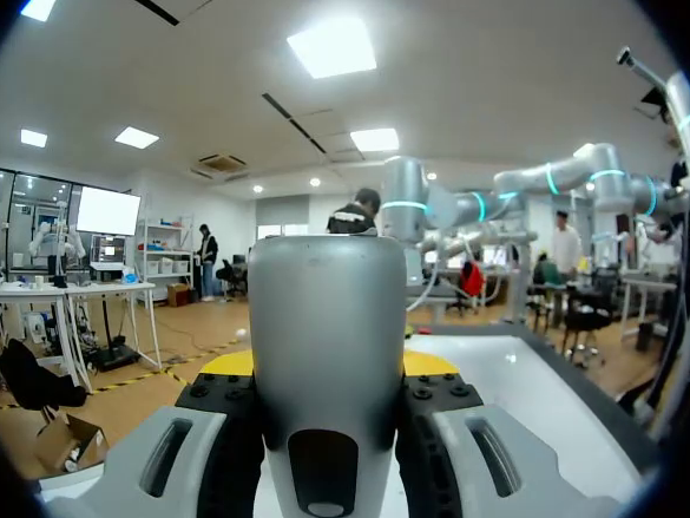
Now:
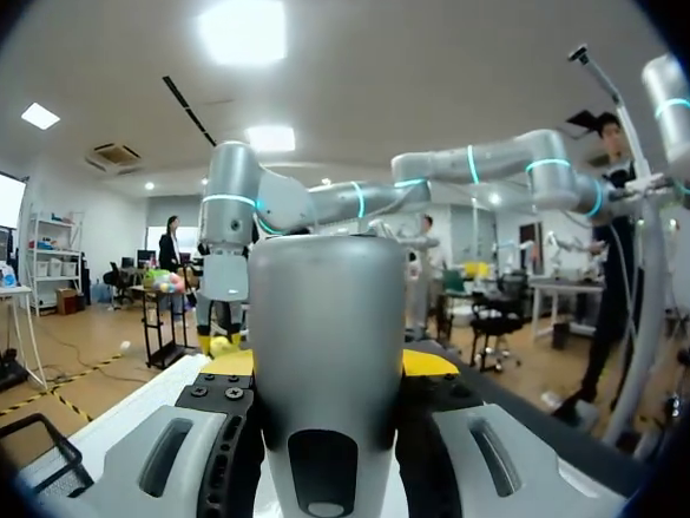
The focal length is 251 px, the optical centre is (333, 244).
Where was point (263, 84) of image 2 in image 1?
[360, 92]
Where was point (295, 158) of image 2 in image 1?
[399, 156]
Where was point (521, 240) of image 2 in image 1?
[618, 231]
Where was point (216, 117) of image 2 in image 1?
[319, 124]
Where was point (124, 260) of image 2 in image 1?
[235, 257]
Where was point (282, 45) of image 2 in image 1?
[372, 57]
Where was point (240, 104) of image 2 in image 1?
[339, 112]
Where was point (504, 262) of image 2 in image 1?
[601, 255]
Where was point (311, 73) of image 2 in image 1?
[403, 78]
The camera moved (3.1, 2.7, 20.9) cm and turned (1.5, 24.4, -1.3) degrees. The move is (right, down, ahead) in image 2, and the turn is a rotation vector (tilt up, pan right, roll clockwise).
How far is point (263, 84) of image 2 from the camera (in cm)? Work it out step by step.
In image 1: (360, 92)
Lens distortion: too large to triangulate
Estimated depth ≈ 196.5 cm
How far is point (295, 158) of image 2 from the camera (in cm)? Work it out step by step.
In image 1: (399, 156)
Lens distortion: small
Without the rotation = (399, 156) rotated by (-1.5, -24.4, 1.3) degrees = (292, 165)
Disparity in y = 165 - 158 = 7 px, too small to triangulate
Estimated depth ≈ 373.0 cm
